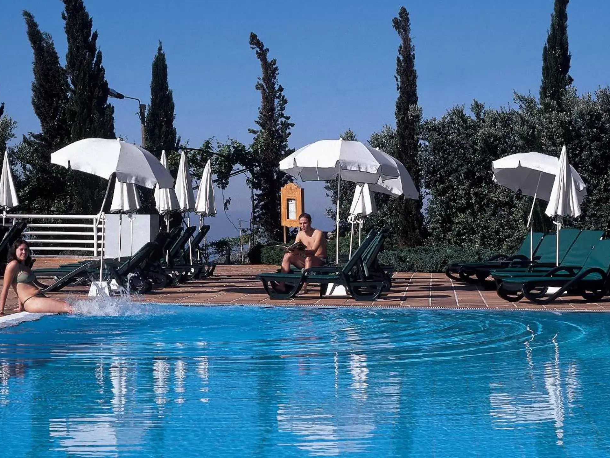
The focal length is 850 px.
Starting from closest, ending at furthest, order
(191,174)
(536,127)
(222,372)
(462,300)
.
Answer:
(222,372) < (462,300) < (536,127) < (191,174)

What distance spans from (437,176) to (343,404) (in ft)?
58.3

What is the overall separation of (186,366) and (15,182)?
83.2 feet

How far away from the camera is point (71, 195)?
30658 mm

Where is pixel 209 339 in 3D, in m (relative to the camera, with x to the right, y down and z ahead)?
(-0.95, 1.10, 8.47)

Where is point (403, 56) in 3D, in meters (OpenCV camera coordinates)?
(2.79, -4.85, 24.11)

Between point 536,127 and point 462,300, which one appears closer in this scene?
point 462,300

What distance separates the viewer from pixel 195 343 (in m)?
8.22

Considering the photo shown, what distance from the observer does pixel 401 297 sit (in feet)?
42.0

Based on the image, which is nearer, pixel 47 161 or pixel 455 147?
pixel 455 147

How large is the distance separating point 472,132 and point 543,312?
12.2 m

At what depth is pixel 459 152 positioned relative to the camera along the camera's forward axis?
74.0ft

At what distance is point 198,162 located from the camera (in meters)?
27.9

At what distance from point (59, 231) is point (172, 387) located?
74.1ft

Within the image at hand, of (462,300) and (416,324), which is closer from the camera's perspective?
(416,324)

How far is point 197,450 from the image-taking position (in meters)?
4.49

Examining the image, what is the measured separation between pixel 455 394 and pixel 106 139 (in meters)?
7.80

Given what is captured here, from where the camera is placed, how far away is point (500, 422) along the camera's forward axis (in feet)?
16.6

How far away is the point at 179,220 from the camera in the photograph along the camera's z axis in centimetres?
2554

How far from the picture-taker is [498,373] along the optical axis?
664cm

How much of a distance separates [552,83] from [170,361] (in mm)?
18125

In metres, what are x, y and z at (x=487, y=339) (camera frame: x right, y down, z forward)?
(1.82, 1.10, 8.51)

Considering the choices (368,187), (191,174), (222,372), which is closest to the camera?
(222,372)
